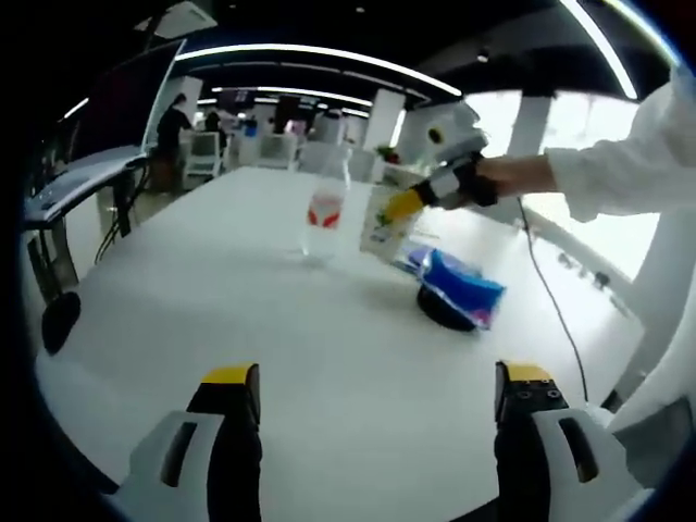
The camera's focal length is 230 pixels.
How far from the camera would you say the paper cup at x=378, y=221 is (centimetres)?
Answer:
28.0 cm or so.
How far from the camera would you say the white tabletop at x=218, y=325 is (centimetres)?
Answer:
19.8 cm or so.
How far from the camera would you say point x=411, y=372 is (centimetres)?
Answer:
21.8 cm or so.
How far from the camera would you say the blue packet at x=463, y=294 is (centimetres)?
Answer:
31.1 cm or so.
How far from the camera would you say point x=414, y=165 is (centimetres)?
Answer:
339.4 cm or so.
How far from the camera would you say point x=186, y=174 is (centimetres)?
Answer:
190.1 cm or so.
